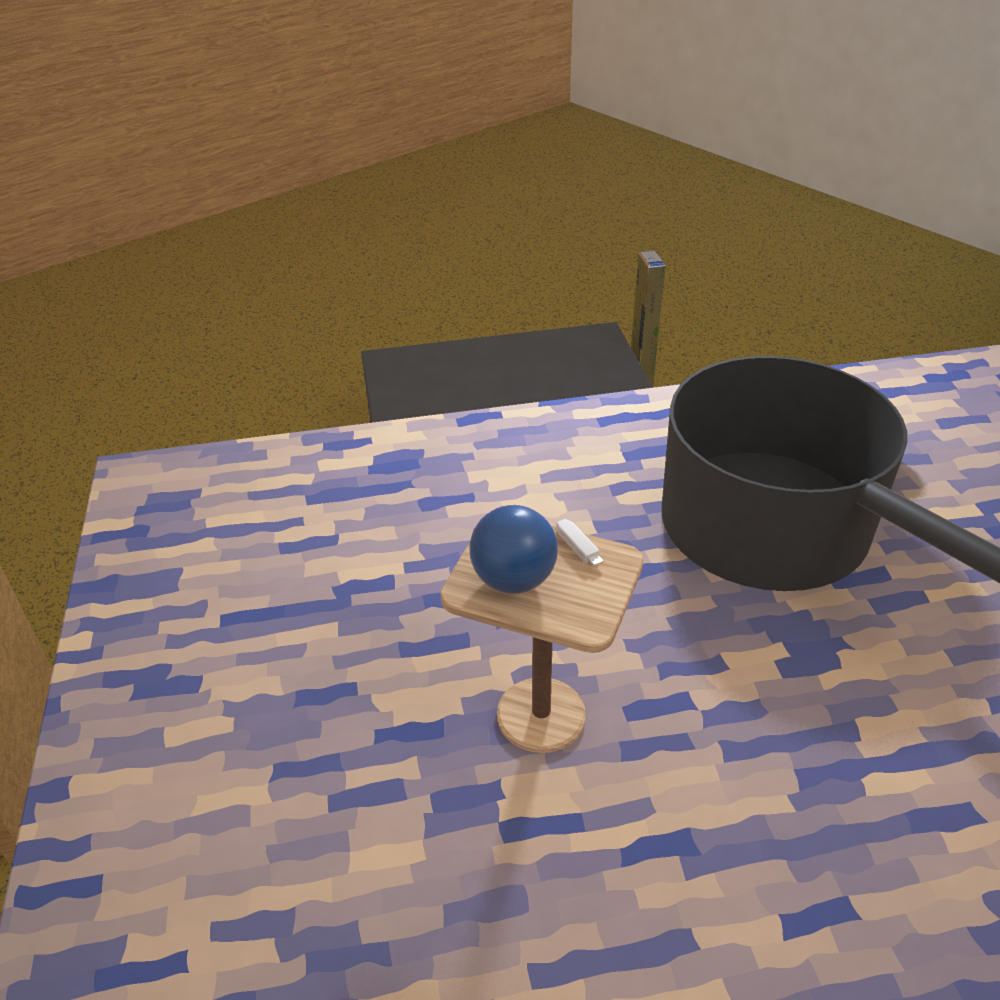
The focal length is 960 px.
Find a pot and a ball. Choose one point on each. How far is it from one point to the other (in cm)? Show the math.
Pot: at (791, 448), depth ≈ 96.2 cm
Ball: at (513, 549), depth ≈ 58.8 cm
Offset in the image plane ≈ 29.5 cm
Depth offset = 96.2 - 58.8 = 37.4 cm
Straight-line distance = √(offset in the image plane² + depth offset²) = √(29.5² + 37.4²) = 47.6 cm
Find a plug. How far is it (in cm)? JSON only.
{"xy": [578, 542], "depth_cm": 64.9}
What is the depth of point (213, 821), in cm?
67.7
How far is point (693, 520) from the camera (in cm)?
83.8
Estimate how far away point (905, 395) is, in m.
1.06
